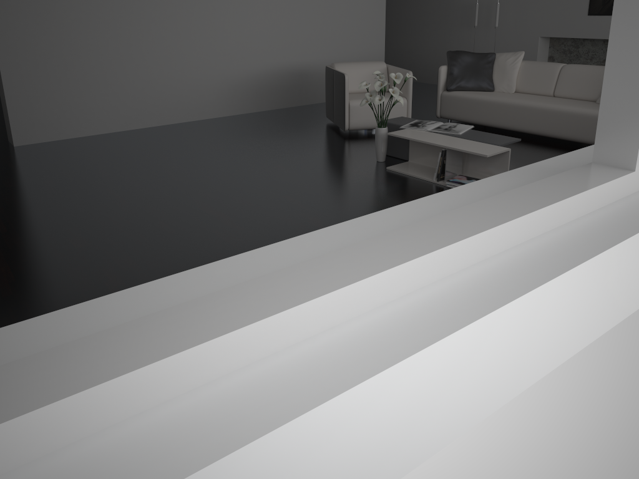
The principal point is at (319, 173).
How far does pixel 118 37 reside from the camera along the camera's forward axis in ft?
19.7

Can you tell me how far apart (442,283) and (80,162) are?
471 centimetres

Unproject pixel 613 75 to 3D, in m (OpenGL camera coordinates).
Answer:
(0.74, 0.25, -1.38)

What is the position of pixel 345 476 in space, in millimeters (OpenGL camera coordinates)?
(69, -804, -1455)

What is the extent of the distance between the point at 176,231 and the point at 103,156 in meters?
2.19

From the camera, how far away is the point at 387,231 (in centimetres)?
119

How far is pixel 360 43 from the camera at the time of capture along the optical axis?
8119 millimetres

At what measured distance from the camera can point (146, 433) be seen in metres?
0.63

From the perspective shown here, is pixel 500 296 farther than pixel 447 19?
No

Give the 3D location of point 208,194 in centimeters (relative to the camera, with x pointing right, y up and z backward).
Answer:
(-83, -16, -410)

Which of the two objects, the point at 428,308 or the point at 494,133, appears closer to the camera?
the point at 428,308

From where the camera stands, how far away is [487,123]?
594 cm

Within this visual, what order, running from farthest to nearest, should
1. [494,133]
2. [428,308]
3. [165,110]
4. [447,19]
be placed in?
[447,19] → [165,110] → [494,133] → [428,308]

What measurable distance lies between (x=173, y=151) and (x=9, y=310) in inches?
114

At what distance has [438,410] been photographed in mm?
1661

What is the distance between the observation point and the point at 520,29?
8.09 meters

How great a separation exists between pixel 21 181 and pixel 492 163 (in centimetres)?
377

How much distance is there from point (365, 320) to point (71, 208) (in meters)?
3.52

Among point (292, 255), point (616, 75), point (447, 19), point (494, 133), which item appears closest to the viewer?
point (292, 255)

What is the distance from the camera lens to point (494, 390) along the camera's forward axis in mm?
1846

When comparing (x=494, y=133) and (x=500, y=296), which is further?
(x=494, y=133)

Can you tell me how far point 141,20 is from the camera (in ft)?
20.1

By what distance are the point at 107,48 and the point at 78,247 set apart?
11.1 feet
